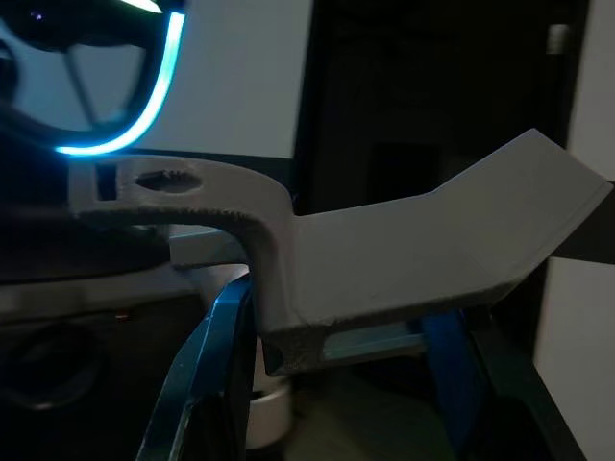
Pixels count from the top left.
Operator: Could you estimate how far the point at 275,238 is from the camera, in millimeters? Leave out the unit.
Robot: 65
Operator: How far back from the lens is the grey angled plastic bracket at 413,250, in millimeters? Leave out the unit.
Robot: 74
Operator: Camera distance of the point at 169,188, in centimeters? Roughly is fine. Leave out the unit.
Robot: 6
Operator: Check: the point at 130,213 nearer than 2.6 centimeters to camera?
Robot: no
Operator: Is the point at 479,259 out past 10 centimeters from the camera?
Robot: no
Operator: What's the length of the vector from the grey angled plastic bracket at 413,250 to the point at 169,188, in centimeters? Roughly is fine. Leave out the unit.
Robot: 4
